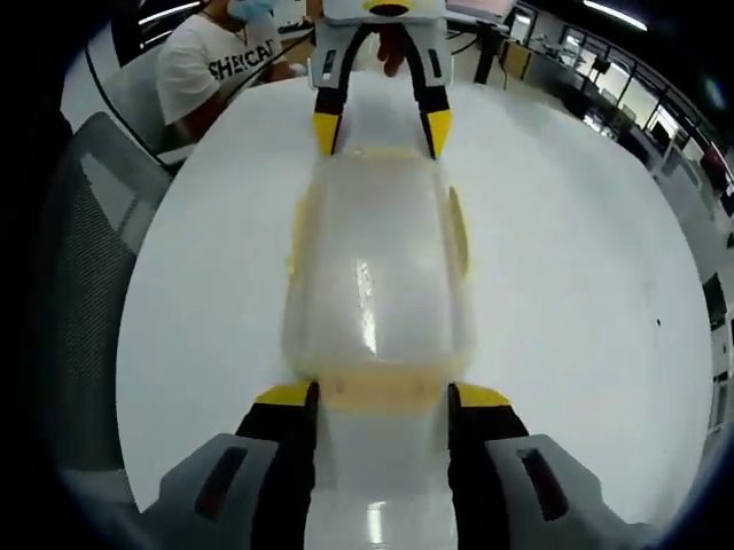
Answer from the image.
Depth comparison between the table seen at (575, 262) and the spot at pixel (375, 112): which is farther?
the spot at pixel (375, 112)
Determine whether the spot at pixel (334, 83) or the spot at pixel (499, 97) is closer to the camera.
the spot at pixel (334, 83)
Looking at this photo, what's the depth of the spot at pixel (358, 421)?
approx. 11.4 cm
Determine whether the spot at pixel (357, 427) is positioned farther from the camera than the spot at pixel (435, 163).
no
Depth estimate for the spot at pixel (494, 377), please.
approx. 12.5 cm
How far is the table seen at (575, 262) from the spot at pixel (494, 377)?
approx. 13.4 cm
